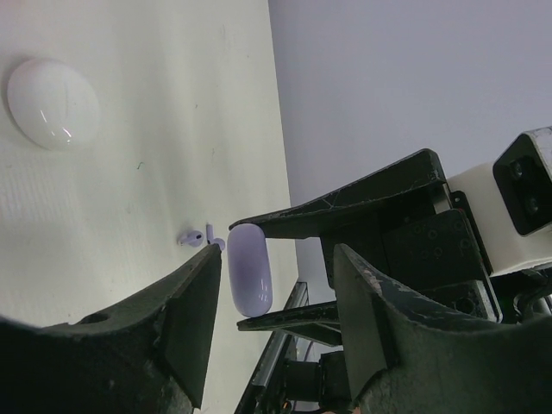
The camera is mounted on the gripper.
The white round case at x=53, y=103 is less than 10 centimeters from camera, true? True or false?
False
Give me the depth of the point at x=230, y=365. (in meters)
Estimated at 0.403 meters.
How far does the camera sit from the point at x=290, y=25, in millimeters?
The depth is 740 millimeters.
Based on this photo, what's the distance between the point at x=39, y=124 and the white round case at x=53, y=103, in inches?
~0.5 inches
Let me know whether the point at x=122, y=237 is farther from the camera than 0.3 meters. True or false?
False
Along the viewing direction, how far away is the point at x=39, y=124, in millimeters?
About 167 millimeters.
